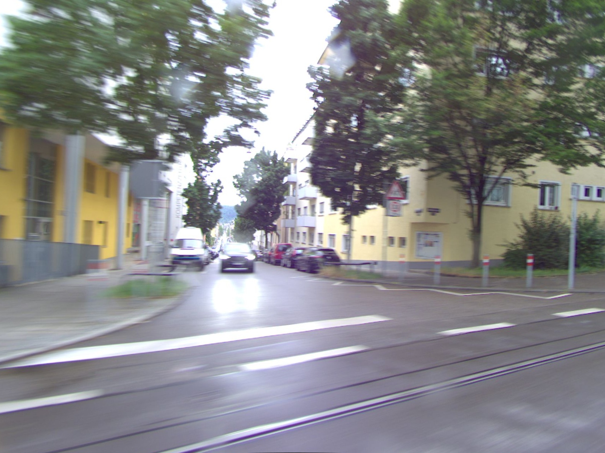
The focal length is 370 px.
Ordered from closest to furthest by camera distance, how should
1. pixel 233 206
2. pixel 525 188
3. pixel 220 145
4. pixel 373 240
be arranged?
pixel 220 145 < pixel 525 188 < pixel 373 240 < pixel 233 206

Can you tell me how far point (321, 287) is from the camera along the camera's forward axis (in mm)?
10636

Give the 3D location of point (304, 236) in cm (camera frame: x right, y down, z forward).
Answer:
(21, 104, 4210)

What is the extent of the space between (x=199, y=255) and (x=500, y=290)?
51.6 ft

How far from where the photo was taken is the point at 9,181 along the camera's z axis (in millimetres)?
13775

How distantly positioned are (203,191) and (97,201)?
41.4ft

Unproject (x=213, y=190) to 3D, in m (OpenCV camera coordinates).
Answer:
(-8.53, -3.37, 35.50)

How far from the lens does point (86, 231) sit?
21.9m

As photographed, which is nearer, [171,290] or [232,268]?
[171,290]

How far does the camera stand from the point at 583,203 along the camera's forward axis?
1895 centimetres

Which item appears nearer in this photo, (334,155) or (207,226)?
(334,155)

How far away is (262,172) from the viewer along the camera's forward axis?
45077 millimetres

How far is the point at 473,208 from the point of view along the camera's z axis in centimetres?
1761

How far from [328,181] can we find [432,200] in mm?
4911

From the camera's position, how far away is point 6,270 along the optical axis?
32.1ft

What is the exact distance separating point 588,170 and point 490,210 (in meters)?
5.90

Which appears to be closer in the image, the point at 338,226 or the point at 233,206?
the point at 338,226

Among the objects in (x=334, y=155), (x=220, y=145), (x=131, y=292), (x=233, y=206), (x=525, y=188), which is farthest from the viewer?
(x=233, y=206)

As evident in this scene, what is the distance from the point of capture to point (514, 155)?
14.6 meters

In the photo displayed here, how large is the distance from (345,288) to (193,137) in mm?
7131

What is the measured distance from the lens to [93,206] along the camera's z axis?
75.0 feet

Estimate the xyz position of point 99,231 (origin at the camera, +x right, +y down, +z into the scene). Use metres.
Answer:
(-13.27, 0.35, 24.11)

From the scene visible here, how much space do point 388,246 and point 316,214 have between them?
692 inches
